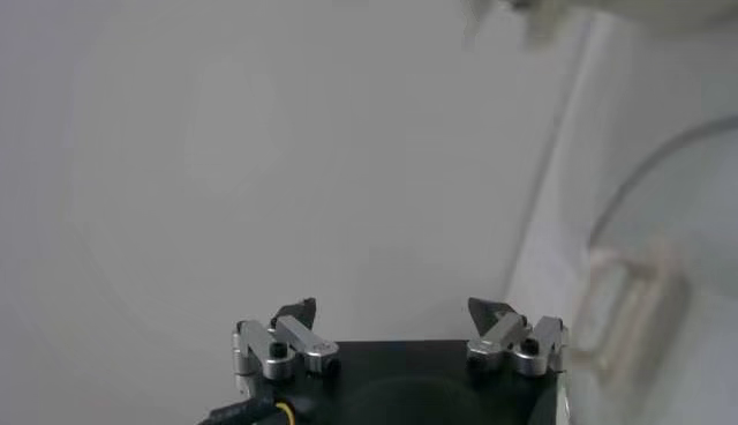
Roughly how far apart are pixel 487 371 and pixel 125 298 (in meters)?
0.818

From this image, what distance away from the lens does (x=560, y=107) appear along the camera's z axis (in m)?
0.588

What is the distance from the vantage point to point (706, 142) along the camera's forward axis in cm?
29.0

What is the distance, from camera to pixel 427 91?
2.009 feet

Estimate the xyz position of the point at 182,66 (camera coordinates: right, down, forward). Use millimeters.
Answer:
(-317, -249, 626)

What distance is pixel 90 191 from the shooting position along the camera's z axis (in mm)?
679

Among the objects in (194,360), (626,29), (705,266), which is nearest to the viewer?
(705,266)

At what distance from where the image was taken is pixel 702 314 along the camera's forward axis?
25.2cm

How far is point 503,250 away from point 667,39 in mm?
364

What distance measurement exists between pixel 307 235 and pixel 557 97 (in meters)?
0.474

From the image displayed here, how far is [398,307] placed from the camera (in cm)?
69.9

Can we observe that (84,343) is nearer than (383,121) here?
No

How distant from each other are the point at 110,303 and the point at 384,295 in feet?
1.824

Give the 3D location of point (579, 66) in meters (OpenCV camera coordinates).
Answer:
(0.313, -0.226, 0.569)

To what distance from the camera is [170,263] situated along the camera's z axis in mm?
732

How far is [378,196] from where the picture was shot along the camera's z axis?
661 mm

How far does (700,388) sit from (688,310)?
0.052 meters

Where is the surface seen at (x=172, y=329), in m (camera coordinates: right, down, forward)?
(-0.408, 0.231, 0.767)

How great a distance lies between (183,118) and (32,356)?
63.7cm

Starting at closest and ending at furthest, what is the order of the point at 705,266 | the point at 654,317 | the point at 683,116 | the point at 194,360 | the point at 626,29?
the point at 705,266 → the point at 654,317 → the point at 683,116 → the point at 626,29 → the point at 194,360

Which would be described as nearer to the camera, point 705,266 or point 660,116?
point 705,266

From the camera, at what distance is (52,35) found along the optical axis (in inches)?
23.35

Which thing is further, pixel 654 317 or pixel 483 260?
pixel 483 260
